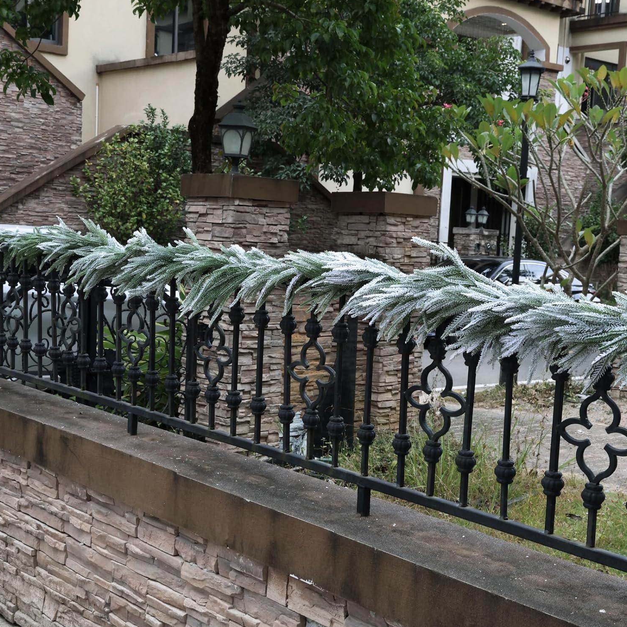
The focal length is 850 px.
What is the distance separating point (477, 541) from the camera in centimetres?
284

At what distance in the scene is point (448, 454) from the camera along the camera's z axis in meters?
5.68

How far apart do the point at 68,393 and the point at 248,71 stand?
43.7 ft

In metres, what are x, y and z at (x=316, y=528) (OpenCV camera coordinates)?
(0.01, 0.75, 2.93)

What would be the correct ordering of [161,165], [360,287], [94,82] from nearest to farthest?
[360,287] → [161,165] → [94,82]

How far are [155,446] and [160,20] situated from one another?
20.2m

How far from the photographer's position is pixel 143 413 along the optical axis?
3.93 metres

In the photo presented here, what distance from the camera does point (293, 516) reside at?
3.02 m

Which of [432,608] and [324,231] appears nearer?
[432,608]

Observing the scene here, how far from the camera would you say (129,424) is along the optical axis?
403 centimetres

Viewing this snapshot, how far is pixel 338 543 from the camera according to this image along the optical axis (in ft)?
9.40

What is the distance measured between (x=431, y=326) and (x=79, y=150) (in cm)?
1646

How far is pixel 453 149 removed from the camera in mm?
10345

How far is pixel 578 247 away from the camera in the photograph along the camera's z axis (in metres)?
11.2

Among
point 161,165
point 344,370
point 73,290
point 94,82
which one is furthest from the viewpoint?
point 94,82

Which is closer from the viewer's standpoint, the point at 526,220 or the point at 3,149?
the point at 3,149

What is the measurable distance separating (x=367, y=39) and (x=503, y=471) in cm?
805

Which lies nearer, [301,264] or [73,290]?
[301,264]

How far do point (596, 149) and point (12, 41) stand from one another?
13.9 metres

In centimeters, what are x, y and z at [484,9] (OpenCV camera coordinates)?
(523, -931, 2588)

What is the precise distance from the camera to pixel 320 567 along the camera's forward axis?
2.92 m

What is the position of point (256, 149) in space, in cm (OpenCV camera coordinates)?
(-115, -329, 1696)

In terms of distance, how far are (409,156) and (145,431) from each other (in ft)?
29.9
